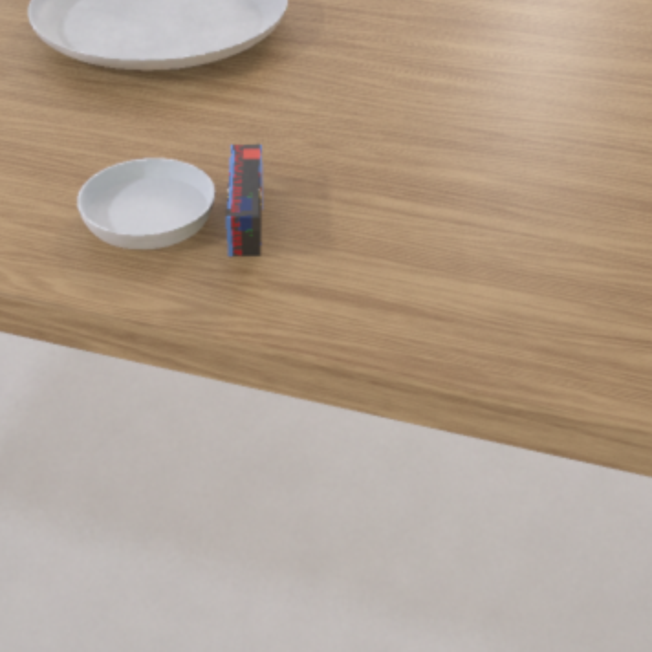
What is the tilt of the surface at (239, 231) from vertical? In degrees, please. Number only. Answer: 0
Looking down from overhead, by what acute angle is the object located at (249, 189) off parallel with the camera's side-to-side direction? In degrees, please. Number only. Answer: 88
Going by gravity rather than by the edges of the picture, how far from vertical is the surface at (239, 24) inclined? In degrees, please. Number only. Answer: 90
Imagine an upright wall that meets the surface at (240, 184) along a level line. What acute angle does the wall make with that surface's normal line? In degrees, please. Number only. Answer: 0
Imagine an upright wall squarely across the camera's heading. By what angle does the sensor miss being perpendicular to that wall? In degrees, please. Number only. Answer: 49
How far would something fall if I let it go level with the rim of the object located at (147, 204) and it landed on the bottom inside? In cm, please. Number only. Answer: 1.1
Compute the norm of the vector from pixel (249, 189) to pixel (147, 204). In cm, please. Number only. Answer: 7.0
